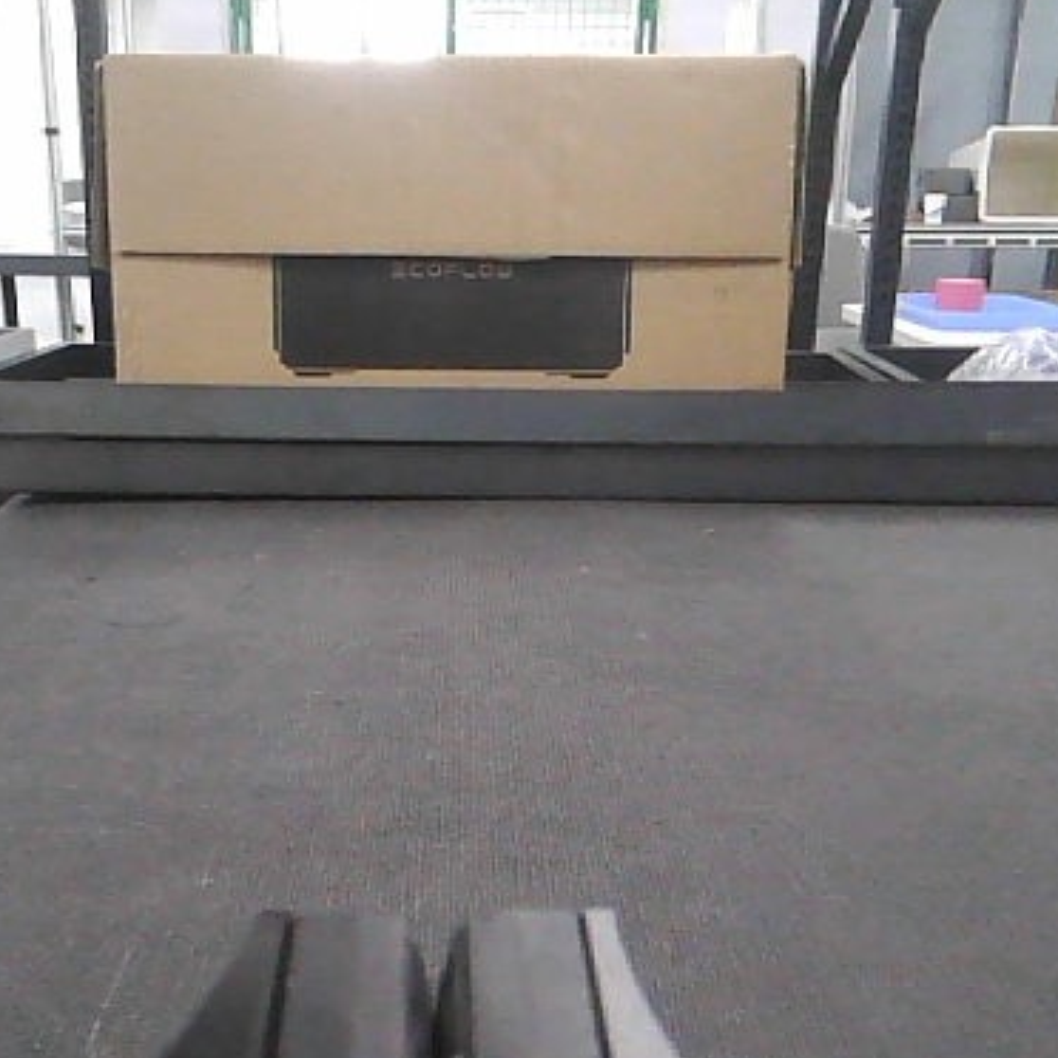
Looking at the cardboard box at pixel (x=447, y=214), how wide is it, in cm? Roughly 21.6 cm.
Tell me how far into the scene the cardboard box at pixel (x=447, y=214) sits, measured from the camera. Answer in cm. Somewhere near 96.0 cm.
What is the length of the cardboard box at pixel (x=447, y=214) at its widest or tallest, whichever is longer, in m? Estimated 0.467 m.
